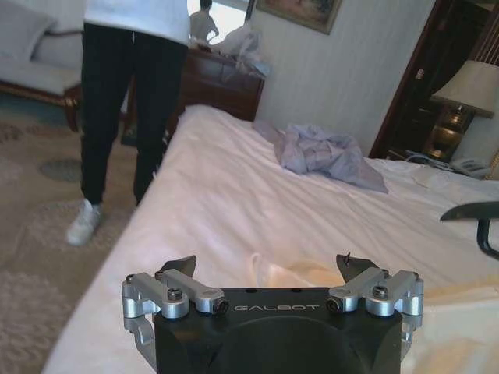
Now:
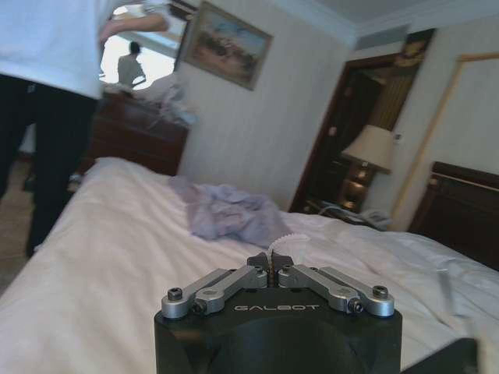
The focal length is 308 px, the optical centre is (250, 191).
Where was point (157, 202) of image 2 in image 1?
[246, 141]
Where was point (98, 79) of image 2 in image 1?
[188, 25]
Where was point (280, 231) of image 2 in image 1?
[367, 170]
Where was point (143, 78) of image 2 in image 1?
[215, 33]
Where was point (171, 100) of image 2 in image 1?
[246, 51]
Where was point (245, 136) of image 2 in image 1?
[320, 86]
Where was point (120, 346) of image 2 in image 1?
[243, 239]
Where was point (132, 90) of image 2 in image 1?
[208, 44]
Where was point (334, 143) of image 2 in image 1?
[420, 88]
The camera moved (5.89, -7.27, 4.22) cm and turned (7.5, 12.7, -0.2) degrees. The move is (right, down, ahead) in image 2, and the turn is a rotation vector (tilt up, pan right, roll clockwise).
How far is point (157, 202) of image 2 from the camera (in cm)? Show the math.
Match in image 1: (246, 141)
Lens distortion: small
With the camera's turn undone = (246, 141) rotated by (-7.5, -12.7, 0.2) degrees = (177, 181)
Parallax in y = 181 − 202 = -21 px
Pixels from centre = 181 − 191 = -10 px
Depth = (focal length × move down − pixels from centre × move ahead) ÷ parallax = (308 × (-7.27) − (-10) × 4.22) ÷ (-21) = (-2239.16 − (-42.2)) ÷ (-21) = -2196.96 ÷ (-21) = 104.6 cm
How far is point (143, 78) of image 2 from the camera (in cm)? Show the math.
Match in image 1: (215, 33)
Lens distortion: small
With the camera's turn undone = (215, 33) rotated by (-7.5, -12.7, 0.2) degrees = (147, 74)
Parallax in x = 147 − 143 = 4 px, too small to triangulate
Depth by eye ≈ 295.1 cm
